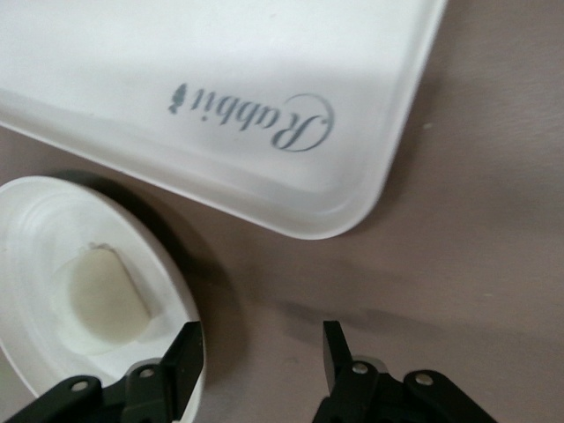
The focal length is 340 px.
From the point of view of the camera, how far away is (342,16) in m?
0.138

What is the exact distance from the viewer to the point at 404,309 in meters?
0.163

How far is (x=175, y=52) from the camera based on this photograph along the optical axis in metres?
0.172

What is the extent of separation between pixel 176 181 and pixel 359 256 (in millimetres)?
103

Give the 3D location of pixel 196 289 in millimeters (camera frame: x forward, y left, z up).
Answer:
(211, 54, -47)

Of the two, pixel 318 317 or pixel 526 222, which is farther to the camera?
pixel 318 317

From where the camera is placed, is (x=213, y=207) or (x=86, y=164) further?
(x=86, y=164)

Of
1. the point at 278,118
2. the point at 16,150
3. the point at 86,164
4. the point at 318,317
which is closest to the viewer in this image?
the point at 278,118

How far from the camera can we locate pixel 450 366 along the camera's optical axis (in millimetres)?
161

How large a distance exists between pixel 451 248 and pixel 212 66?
5.50 inches

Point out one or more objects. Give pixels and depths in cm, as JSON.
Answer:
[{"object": "plate", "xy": [44, 212], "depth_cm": 22.8}, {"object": "bun", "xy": [101, 305], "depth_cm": 21.3}]

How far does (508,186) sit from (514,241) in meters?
0.023

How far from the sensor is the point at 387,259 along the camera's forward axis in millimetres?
160

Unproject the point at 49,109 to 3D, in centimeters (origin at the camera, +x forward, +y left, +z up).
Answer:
(21.5, 15.0, 6.6)

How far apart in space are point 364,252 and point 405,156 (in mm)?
49

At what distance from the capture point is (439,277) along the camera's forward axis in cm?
15.3

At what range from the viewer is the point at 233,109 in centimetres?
16.7

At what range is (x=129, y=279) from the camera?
0.715ft
